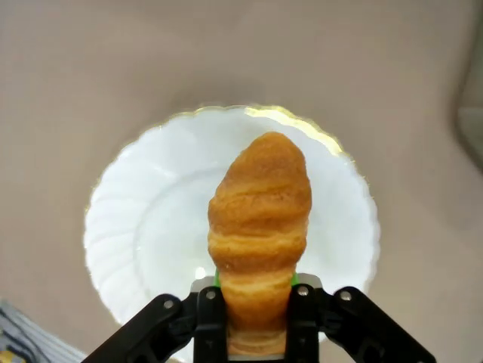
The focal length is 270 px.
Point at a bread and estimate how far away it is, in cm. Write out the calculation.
Position in the image: (260, 204)
Opposite edges: (208, 236), (304, 250)
Size in the image = sqrt((304 - 208)^2 + (250 - 236)^2) = 97 px
Physical size: about 3.9 cm
Depth = focal length * physical size / size in the image = 270 * 3.9 / 97 = 10.9 cm
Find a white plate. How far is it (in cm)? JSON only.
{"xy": [146, 245], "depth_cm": 18.9}
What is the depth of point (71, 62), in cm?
15.7
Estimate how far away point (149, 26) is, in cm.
15.4
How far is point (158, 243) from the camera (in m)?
0.189
